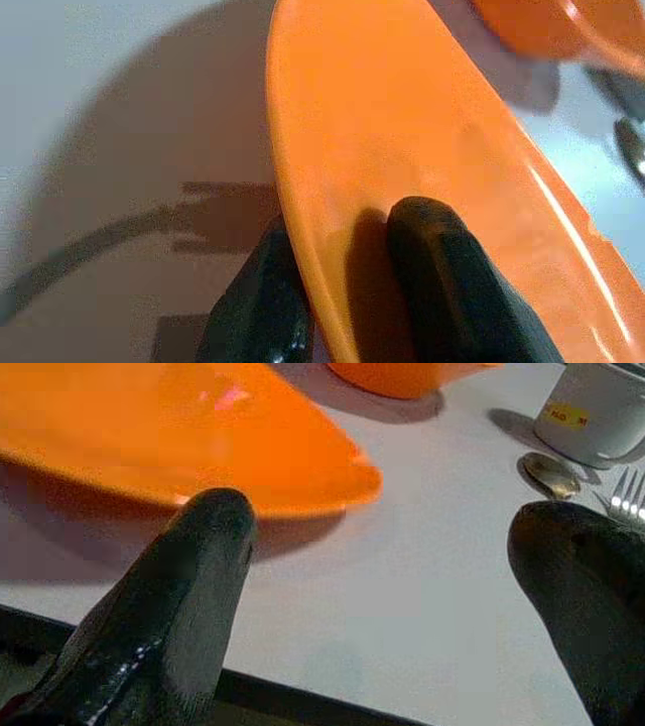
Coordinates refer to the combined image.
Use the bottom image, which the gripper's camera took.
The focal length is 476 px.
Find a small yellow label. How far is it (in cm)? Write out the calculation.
Position in the image: (569, 415)
Opposite edges: (544, 406), (587, 423)
Size in pixels = sqrt((587 - 544)^2 + (423 - 406)^2) = 46 px
True size: about 3.8 cm
Depth = focal length * true size / size in pixels = 476 * 3.8 / 46 = 39.3 cm
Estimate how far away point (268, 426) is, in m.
0.251
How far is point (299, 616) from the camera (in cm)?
16.0
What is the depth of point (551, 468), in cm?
34.1
